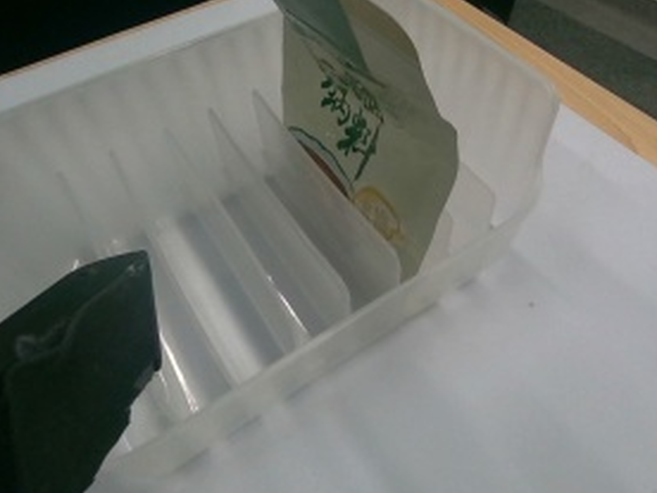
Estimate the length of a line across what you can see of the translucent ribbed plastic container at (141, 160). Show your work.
Actual size ≈ 16.0 cm
Edge pixels: (183, 48), (307, 380)
Size in the image = sqrt((307 - 183)^2 + (380 - 48)^2) = 354 px
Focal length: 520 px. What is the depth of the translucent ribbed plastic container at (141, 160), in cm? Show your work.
Distance = focal length * actual size / size in the image = 520 * 16.0 / 354 = 23.5 cm
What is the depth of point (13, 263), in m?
0.231
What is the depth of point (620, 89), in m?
1.378
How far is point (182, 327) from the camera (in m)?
0.251
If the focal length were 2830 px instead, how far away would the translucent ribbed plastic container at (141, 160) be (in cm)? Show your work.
Distance = focal length * actual size / size in the image = 2830 * 16.0 / 354 = 127.9 cm
